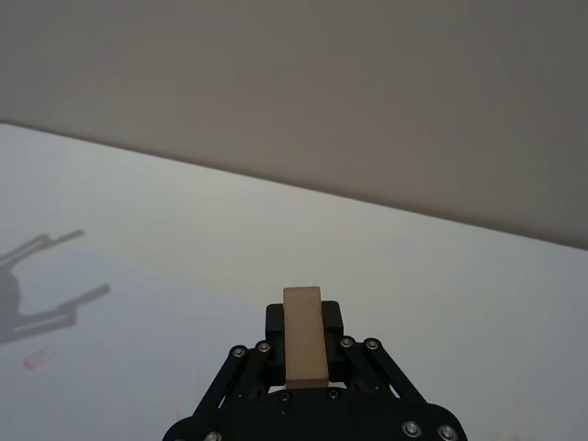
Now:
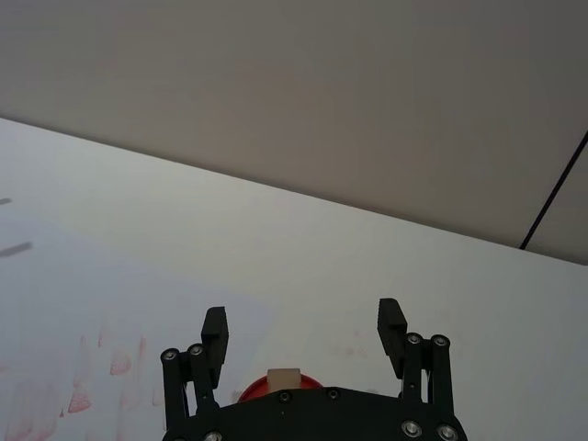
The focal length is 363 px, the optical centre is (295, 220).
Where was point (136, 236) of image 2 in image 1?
[217, 276]
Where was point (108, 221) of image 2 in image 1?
[185, 258]
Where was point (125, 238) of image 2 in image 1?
[205, 279]
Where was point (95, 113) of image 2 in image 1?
[159, 128]
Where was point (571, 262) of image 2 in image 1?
out of view
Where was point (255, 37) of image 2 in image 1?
[350, 30]
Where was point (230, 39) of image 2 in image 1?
[317, 35]
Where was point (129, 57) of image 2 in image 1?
[196, 65]
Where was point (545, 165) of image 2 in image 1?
out of view
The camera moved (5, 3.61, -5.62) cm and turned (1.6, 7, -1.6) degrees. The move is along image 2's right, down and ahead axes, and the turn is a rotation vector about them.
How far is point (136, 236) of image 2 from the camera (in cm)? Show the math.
Match in image 1: (217, 276)
Lens distortion: small
Corrected for the turn = (217, 276) rotated by (-1.6, -7, 1.6) degrees = (167, 286)
Parallax in y = 286 - 236 = 50 px
Pixels from centre = 286 - 220 = 66 px
Depth = (focal length × move down - pixels from centre × move ahead) / parallax = (363 × 3.61 - 66 × (-5.62)) / 50 = (1310.43 - (-370.92)) / 50 = 1681.35 / 50 = 33.6 cm
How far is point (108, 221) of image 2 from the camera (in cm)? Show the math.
Match in image 1: (185, 258)
Lens distortion: small
Corrected for the turn = (185, 258) rotated by (-1.6, -7, 1.6) degrees = (133, 266)
Parallax in y = 266 - 221 = 45 px
Pixels from centre = 266 - 220 = 46 px
Depth = (focal length × move down - pixels from centre × move ahead) / parallax = (363 × 3.61 - 46 × (-5.62)) / 45 = (1310.43 - (-258.52)) / 45 = 1568.95 / 45 = 34.9 cm
